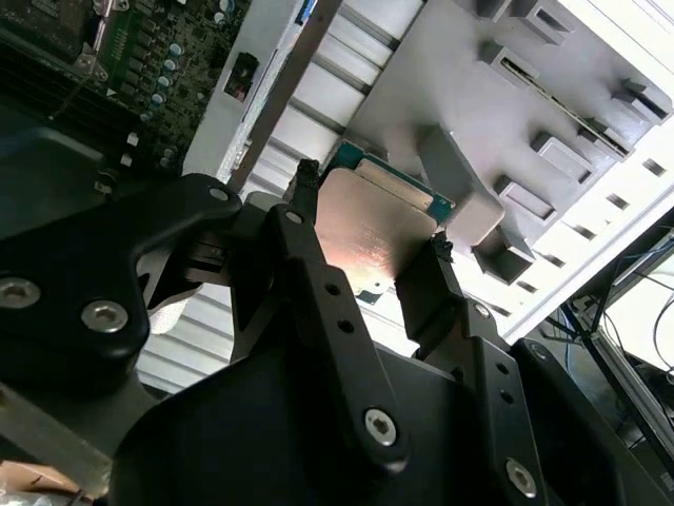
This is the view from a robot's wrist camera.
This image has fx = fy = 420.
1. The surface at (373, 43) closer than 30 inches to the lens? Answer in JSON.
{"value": true}
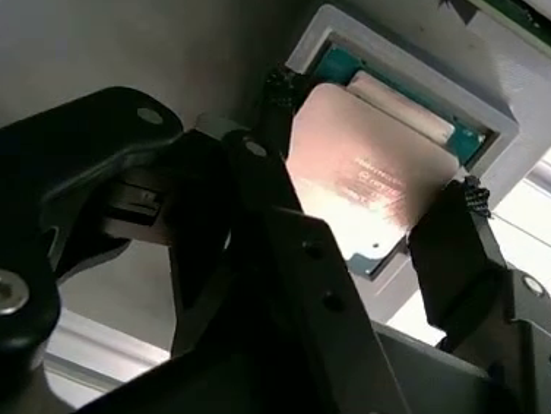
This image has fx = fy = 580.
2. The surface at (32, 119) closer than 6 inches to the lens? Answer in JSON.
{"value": true}
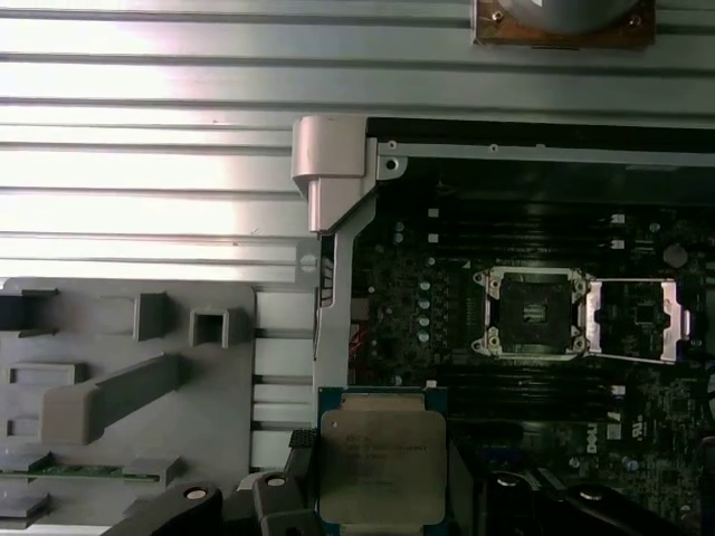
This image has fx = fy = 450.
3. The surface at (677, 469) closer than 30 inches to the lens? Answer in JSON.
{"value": true}
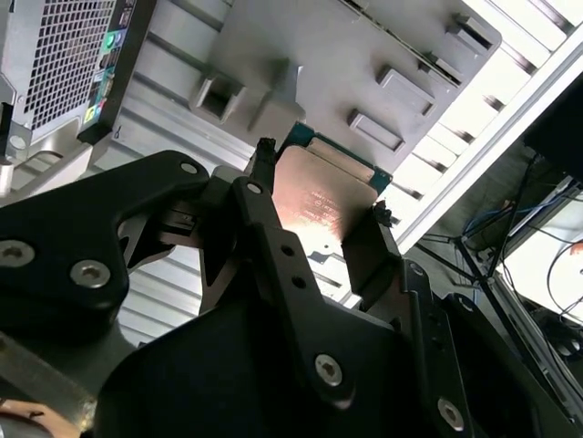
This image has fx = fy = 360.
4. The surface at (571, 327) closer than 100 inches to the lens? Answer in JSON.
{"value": true}
